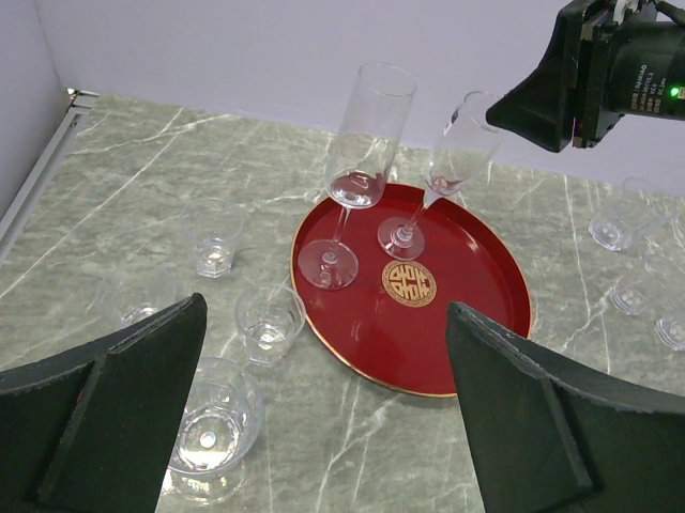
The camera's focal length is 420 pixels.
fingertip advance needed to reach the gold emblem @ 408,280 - 232mm
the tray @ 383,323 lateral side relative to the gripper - right
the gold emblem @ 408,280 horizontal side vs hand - right
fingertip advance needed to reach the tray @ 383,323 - 167mm
